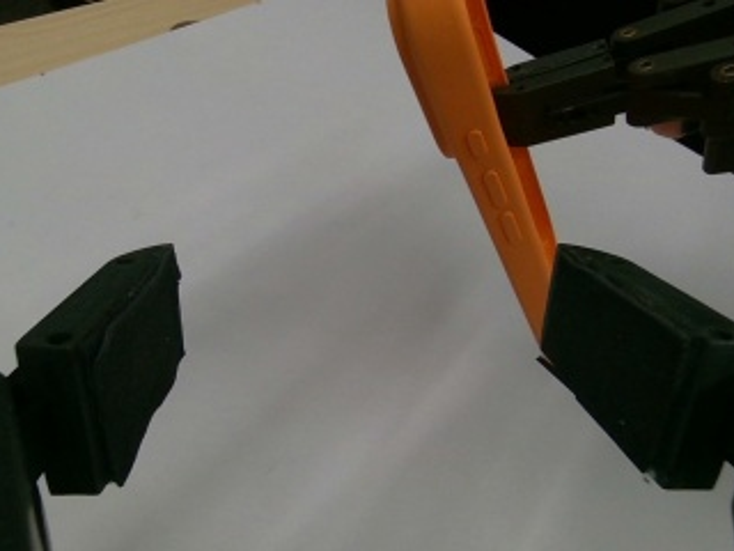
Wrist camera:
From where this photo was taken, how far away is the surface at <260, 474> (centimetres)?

21.6 centimetres or so.

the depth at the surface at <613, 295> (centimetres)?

It's 8.4 centimetres away.

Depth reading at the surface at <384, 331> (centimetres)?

Roughly 27.5 centimetres from the viewpoint.

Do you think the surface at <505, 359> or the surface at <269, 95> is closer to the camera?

The surface at <505, 359> is in front.

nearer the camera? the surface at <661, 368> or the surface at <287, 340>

The surface at <661, 368> is the nearer one.

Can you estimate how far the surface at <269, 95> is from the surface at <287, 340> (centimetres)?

It's about 20.6 centimetres.

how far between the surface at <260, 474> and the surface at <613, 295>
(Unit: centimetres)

~17.9 centimetres

